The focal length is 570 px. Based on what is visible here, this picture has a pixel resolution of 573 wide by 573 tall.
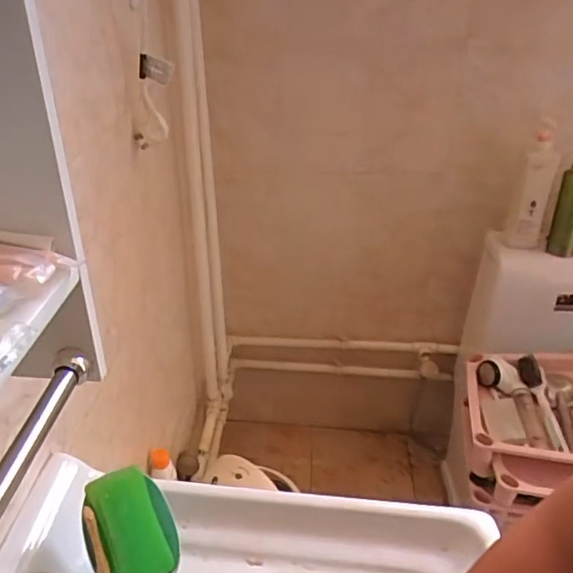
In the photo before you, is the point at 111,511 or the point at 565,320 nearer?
the point at 111,511

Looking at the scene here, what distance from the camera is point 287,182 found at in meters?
1.493

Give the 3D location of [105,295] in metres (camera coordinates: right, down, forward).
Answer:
(-0.245, 0.013, 0.744)

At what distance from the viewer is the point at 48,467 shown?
576mm

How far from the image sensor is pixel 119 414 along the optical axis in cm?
81.6

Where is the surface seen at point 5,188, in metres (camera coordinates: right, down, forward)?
(-0.186, -0.065, 0.360)

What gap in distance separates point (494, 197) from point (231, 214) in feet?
2.100

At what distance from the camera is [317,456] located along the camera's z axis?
173.5 centimetres

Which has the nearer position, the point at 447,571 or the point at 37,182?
the point at 37,182

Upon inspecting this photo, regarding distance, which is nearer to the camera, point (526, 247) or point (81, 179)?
point (81, 179)

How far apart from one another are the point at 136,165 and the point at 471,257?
3.042 ft

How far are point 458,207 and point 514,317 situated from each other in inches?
11.70

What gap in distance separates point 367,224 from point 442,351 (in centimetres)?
41.2

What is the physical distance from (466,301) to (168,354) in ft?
2.924

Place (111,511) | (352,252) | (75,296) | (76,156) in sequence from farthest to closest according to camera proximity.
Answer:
1. (352,252)
2. (76,156)
3. (111,511)
4. (75,296)

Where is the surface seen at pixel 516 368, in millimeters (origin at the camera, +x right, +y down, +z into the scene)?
(474, 174, 1229)

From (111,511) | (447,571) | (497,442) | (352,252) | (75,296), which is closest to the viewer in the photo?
(75,296)

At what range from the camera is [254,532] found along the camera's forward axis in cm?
58.0

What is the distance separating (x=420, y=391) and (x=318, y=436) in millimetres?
344

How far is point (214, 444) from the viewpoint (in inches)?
55.29

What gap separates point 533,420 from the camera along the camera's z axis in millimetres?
1100

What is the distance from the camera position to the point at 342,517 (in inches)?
22.97

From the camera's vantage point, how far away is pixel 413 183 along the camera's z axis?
1.509 metres
